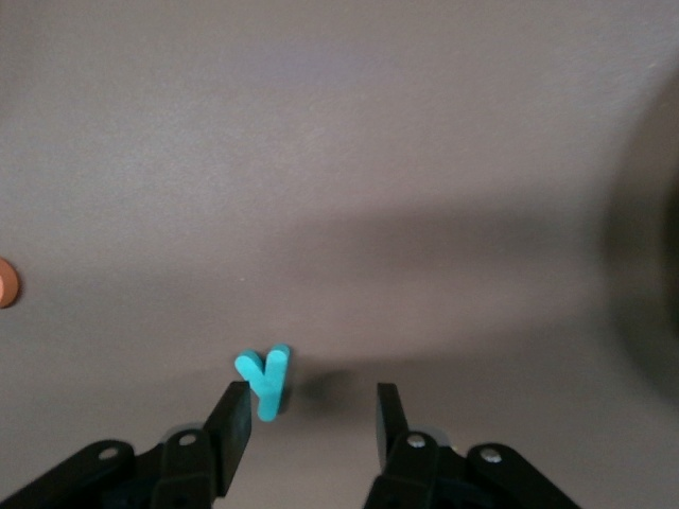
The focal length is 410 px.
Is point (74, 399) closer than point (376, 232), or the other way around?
point (376, 232)

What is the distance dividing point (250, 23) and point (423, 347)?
6.05 inches

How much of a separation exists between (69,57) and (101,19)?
0.02m

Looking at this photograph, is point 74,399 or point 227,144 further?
point 74,399

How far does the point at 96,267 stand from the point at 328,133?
123mm

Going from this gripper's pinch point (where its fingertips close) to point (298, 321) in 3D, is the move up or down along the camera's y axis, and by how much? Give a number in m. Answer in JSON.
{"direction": "up", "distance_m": 0.030}

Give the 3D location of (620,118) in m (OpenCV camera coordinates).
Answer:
(0.109, -0.054, 0.159)

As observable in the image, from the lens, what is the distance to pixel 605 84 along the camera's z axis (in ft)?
0.52

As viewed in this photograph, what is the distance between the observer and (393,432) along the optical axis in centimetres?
12.2

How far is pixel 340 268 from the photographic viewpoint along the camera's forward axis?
17.9 cm

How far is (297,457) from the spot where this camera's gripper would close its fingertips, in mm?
50

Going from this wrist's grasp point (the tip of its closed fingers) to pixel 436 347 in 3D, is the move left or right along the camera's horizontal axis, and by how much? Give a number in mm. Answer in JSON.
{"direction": "right", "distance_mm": 52}

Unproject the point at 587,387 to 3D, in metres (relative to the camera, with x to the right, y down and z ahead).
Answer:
(0.107, 0.058, 0.178)

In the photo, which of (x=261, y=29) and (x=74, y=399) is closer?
(x=261, y=29)

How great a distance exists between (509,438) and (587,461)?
36 millimetres

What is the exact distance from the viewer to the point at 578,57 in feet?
0.52

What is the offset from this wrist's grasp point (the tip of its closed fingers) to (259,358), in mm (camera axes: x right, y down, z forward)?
(-27, -13, 24)

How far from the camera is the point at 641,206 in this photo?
0.535ft

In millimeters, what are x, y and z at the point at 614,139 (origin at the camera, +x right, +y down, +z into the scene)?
(108, -46, 160)

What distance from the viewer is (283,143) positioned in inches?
6.76

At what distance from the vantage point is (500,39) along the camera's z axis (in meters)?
0.16

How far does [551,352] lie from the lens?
177 mm

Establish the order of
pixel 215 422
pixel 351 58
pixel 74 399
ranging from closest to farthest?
1. pixel 215 422
2. pixel 351 58
3. pixel 74 399

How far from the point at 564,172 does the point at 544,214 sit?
1.8cm

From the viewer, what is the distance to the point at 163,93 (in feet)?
0.56

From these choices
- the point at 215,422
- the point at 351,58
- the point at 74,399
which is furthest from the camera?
the point at 74,399

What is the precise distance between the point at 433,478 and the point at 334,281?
0.310 ft
